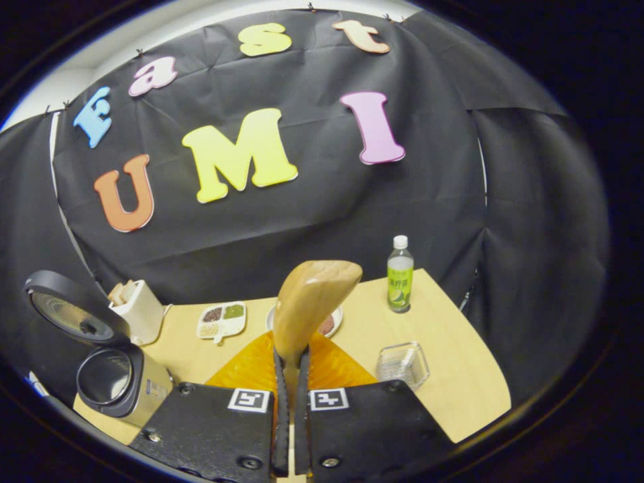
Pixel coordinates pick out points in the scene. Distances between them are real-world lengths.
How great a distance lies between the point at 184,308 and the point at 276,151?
72.5 centimetres

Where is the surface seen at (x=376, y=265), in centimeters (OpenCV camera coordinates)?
(21.7, 10.5, 83.9)

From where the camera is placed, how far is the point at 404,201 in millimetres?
750

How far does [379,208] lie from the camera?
2.476 feet

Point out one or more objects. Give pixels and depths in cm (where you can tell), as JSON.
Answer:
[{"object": "wooden spoon", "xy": [314, 305], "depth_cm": 9.2}, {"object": "table", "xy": [454, 376]}, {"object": "bottle", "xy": [400, 274], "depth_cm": 47.9}, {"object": "clear container", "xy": [402, 362]}, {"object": "chopstick holder", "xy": [142, 310], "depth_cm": 46.0}]

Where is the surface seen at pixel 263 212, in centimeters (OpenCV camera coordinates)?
(-19.9, -11.3, 72.5)

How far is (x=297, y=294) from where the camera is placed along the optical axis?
0.09 m

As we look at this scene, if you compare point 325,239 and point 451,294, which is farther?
point 451,294

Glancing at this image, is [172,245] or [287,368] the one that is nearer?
[287,368]

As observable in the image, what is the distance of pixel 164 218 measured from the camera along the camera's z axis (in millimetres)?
635

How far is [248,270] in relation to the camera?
78.4 cm

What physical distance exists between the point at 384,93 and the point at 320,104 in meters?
0.26

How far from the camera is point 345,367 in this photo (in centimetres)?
9.1

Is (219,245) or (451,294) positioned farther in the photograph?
(451,294)

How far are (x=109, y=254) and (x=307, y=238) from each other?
2.712 feet

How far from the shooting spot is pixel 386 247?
31.96 inches

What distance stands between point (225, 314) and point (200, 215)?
41.2 centimetres

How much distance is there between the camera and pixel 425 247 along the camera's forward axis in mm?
820
